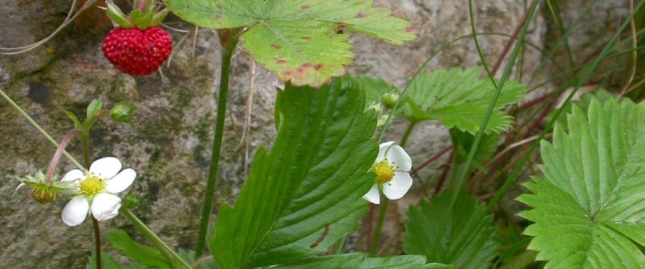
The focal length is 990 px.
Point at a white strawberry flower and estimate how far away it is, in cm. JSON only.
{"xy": [97, 191], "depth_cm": 17.7}
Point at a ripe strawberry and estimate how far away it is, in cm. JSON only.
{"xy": [138, 49], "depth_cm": 17.7}
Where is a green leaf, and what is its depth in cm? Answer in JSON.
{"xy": [459, 100], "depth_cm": 25.1}
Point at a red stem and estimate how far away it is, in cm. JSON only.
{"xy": [59, 154], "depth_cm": 17.3}
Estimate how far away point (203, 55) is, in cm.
24.2
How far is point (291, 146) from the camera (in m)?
0.174
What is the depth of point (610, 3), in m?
0.333
